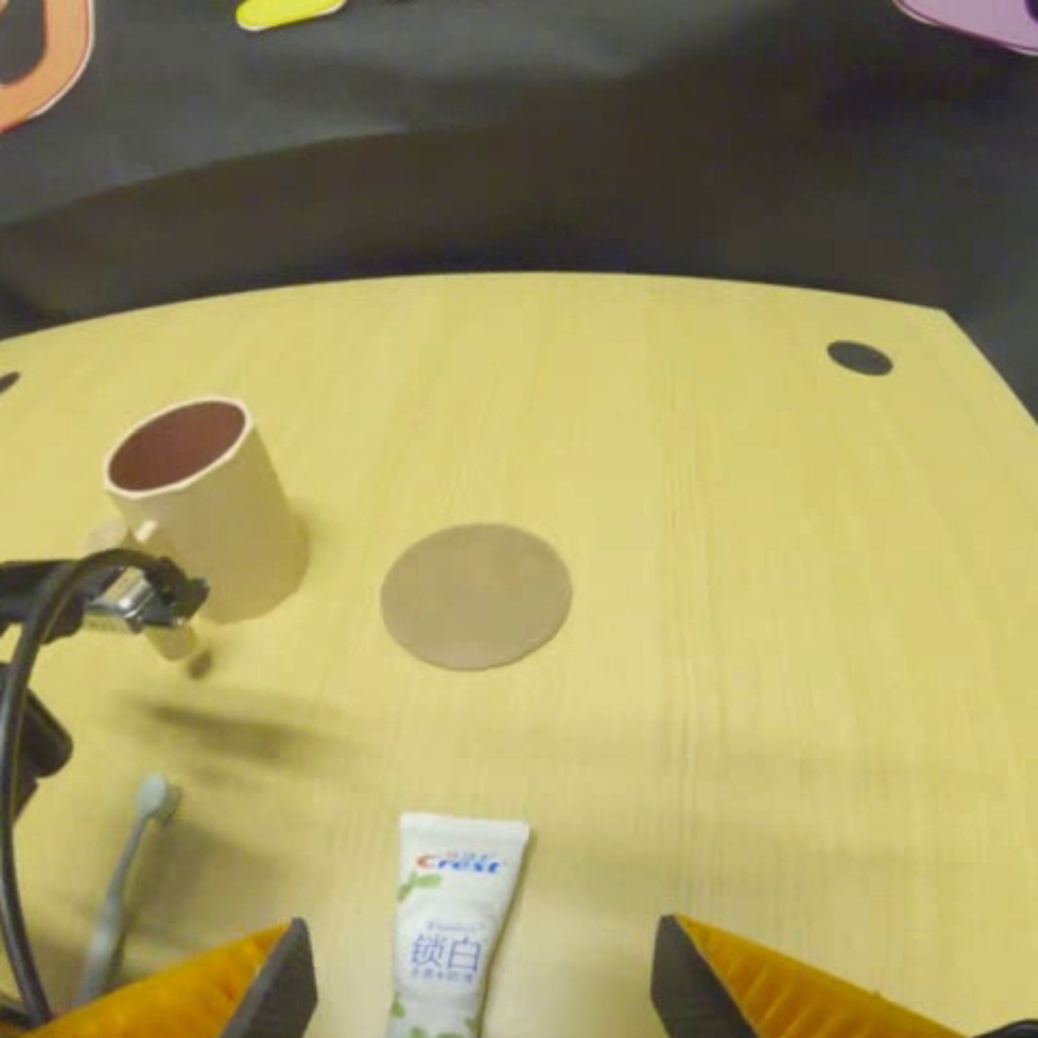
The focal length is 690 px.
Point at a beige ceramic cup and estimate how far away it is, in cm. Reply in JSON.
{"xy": [206, 505], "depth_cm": 28.7}
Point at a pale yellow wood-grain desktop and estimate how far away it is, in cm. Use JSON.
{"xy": [835, 733], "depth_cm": 27.9}
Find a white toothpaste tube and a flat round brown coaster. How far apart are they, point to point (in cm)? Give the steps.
White toothpaste tube: at (440, 993), depth ~ 20.3 cm
Flat round brown coaster: at (475, 597), depth ~ 34.2 cm
Gap in the image plane ~ 15.6 cm
Depth gap = 34.2 - 20.3 = 13.9 cm
Total distance = sqrt(gap in the image plane**2 + depth gap**2) = sqrt(15.6**2 + 13.9**2) = 20.9 cm
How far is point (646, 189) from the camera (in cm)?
49.5
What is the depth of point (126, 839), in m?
0.27
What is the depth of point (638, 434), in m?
0.42
